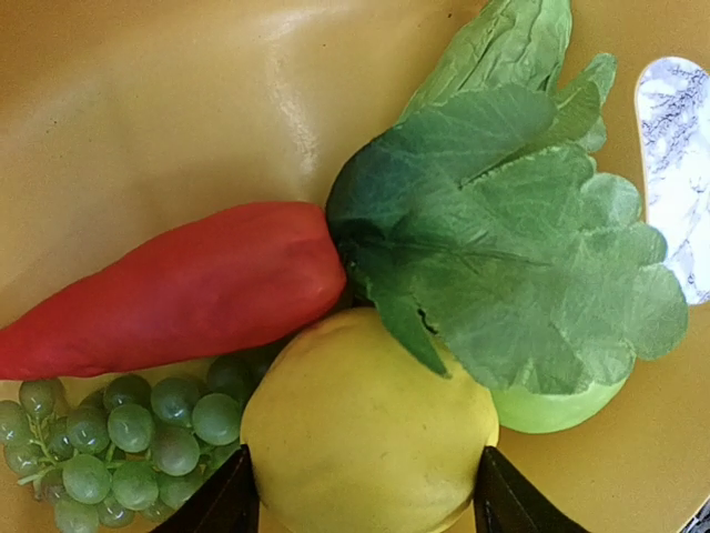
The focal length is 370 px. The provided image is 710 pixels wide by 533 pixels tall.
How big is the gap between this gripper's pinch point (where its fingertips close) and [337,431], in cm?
2.4

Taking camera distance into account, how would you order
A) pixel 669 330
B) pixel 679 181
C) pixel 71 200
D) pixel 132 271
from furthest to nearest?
pixel 679 181, pixel 71 200, pixel 132 271, pixel 669 330

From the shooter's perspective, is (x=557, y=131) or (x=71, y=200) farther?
(x=71, y=200)

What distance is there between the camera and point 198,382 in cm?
12.3

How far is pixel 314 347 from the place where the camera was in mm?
92

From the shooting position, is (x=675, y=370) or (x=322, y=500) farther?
(x=675, y=370)

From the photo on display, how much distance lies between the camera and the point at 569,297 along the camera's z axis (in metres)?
0.073

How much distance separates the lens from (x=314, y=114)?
0.124 meters

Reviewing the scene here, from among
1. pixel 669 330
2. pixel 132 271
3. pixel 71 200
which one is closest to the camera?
pixel 669 330

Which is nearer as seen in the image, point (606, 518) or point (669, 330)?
point (669, 330)

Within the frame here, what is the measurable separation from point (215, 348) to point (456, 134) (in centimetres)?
8.2

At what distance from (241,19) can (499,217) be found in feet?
0.362

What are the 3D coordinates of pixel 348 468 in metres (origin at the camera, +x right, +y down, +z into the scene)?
(-0.003, 0.043, 0.076)

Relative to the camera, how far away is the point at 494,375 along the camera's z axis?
0.075m

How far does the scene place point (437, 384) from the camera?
8.5 cm

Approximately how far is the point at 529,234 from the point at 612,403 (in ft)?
0.284

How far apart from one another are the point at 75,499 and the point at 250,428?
8.2 centimetres

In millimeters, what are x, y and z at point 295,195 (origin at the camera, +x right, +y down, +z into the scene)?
(-24, -28, 130)

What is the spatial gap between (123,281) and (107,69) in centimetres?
8.0

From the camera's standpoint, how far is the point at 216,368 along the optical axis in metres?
0.123

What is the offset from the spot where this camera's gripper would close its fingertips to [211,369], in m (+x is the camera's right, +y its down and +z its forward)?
(-0.055, -0.019, 0.032)

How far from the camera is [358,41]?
0.120m

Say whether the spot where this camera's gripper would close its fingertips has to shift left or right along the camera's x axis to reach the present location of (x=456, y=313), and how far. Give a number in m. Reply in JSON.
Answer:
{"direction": "right", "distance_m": 0.019}

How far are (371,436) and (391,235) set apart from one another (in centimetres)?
4.8

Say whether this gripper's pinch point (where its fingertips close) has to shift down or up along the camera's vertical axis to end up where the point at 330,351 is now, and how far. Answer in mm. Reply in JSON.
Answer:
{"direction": "up", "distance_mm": 34}

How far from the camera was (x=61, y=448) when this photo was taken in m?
0.095

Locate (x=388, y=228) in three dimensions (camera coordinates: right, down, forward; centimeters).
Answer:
(0.7, -1.1, 9.2)
